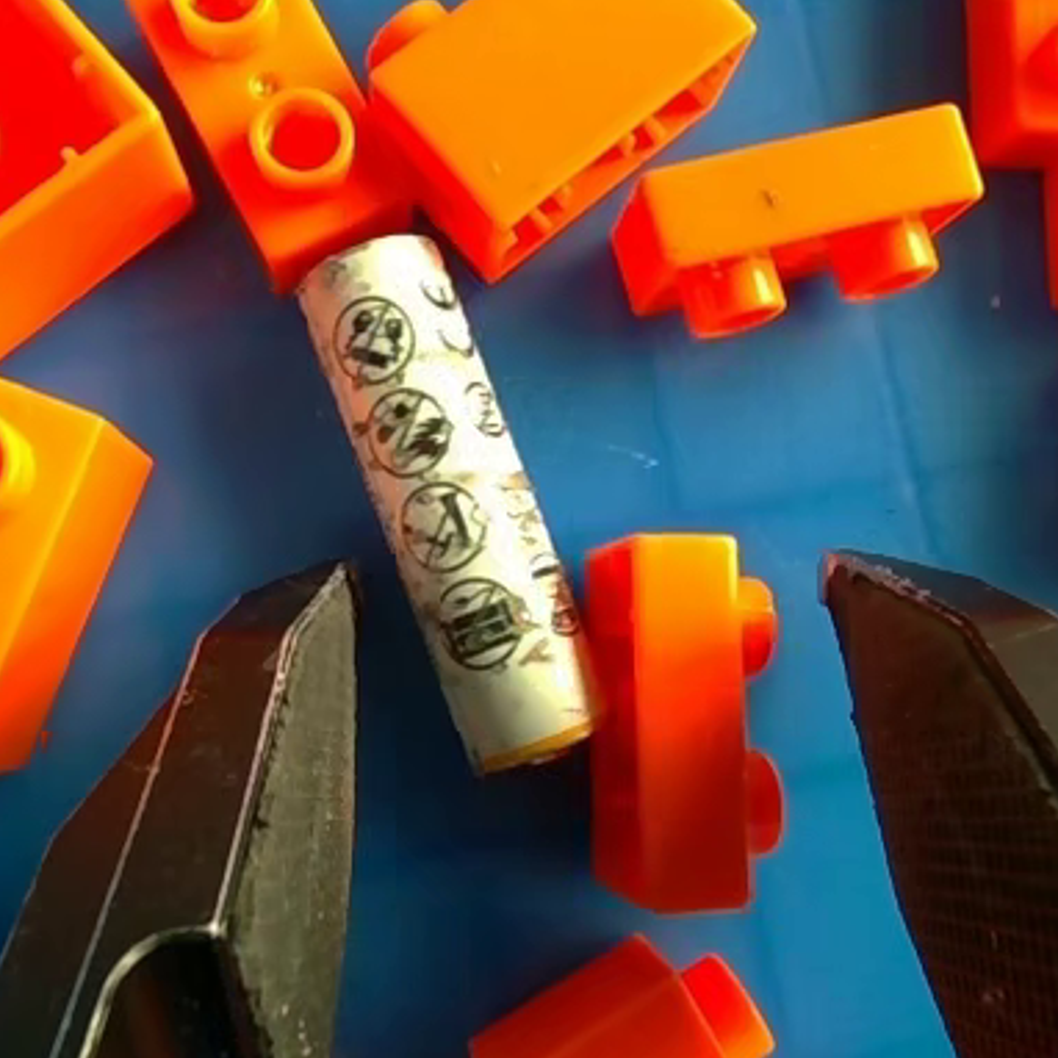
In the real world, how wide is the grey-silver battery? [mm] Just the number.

13

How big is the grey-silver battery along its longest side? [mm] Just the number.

47

